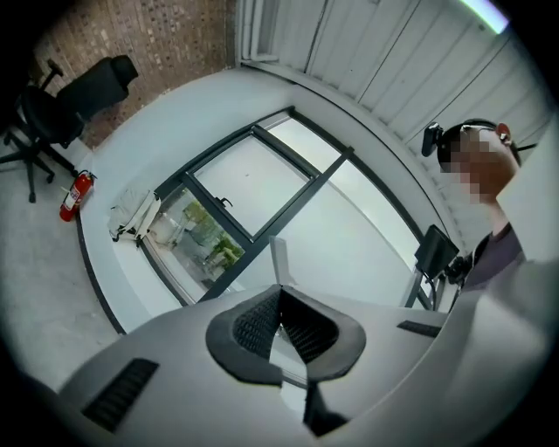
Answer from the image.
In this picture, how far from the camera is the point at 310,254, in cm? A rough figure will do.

Roughly 100 centimeters.

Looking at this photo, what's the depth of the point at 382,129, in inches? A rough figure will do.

Roughly 40 inches.

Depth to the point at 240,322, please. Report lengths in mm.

Roughly 60 millimeters.

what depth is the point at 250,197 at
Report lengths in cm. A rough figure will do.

Roughly 107 centimeters.

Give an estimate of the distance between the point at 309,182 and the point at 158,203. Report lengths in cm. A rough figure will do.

Roughly 122 centimeters.

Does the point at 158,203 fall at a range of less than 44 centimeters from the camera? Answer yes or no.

No.

